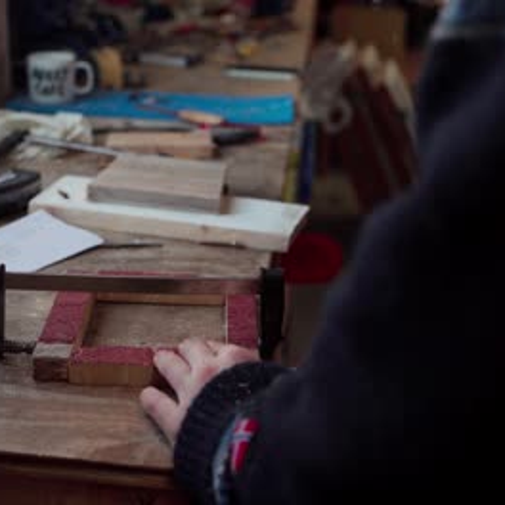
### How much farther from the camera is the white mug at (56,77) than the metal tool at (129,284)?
Around 0.88 m.

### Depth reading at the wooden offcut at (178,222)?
Around 1.59 m.

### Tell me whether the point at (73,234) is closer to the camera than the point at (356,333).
No.

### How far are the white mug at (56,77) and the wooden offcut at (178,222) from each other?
Around 0.72 m.

